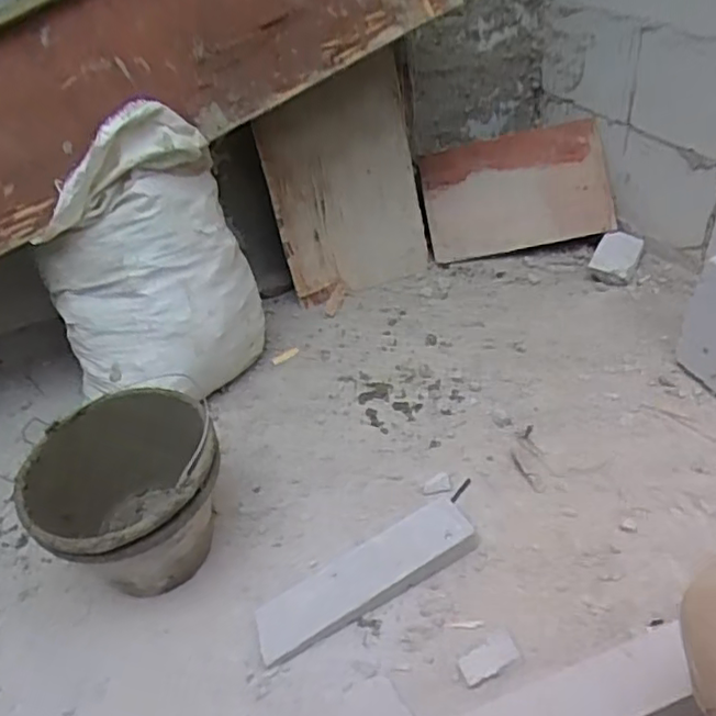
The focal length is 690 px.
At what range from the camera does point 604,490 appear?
3.298 ft

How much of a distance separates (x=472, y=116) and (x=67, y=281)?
3.377 feet

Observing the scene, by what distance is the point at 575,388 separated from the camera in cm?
116.4

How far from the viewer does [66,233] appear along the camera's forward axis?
3.577ft

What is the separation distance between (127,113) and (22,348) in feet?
1.994

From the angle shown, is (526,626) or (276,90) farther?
(276,90)

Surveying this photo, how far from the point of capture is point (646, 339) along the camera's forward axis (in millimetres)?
1244

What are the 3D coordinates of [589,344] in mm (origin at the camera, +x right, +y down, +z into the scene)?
(423, -25, 1254)

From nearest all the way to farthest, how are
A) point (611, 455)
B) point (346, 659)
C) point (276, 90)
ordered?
point (346, 659) < point (611, 455) < point (276, 90)

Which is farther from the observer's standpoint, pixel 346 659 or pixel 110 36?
pixel 110 36

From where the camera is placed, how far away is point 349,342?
134.8 centimetres

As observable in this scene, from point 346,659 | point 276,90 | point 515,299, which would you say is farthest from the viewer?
point 515,299

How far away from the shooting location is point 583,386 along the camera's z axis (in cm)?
117.0

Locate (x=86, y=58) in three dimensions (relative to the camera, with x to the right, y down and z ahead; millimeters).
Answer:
(-427, -470, 1076)

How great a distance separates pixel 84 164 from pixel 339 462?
60.0 centimetres

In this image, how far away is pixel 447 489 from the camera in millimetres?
1039

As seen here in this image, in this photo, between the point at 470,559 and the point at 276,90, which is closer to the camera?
the point at 470,559

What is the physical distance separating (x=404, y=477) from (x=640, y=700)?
0.445 metres

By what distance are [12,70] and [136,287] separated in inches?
15.19

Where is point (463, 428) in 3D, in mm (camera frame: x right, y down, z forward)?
(173, 115, 1117)

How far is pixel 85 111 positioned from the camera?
43.16 inches

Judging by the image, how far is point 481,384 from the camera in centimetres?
119.5

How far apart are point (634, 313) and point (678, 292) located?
10.4cm
